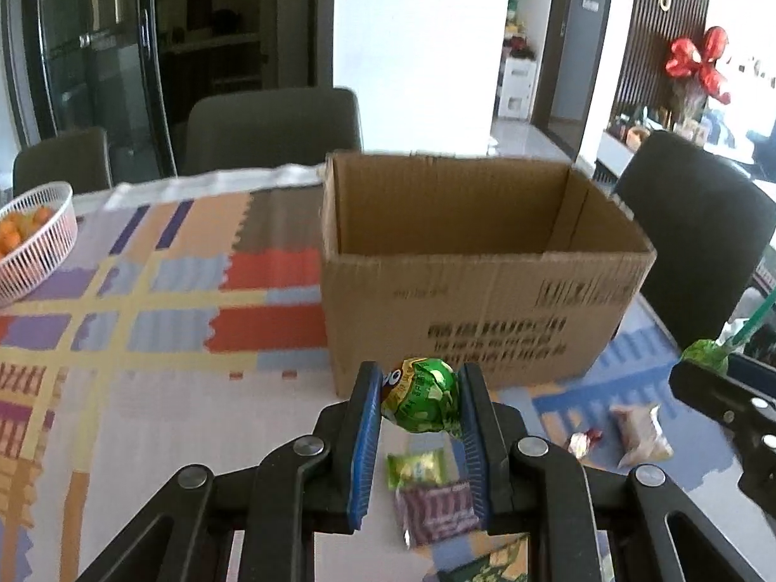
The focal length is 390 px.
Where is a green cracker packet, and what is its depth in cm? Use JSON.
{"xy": [418, 392], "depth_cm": 10.9}
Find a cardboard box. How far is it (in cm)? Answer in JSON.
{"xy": [506, 265], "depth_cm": 22.3}
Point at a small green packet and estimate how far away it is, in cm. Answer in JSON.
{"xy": [404, 469], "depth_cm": 25.0}
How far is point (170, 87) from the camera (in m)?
2.558
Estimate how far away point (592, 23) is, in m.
2.696
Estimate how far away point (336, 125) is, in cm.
71.3
